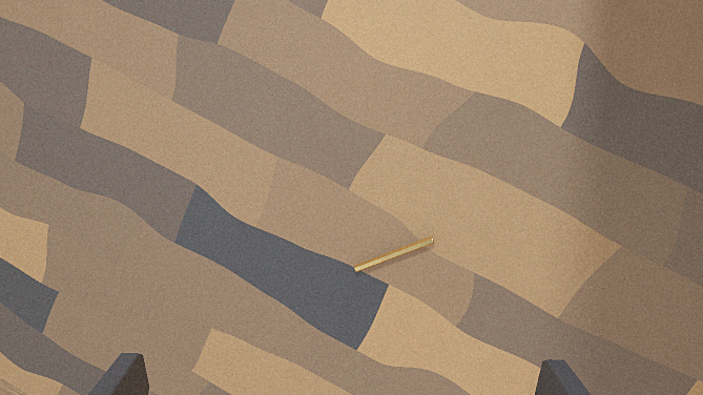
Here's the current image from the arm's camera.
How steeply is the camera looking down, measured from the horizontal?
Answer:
75°.
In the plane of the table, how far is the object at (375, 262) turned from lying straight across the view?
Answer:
25°.
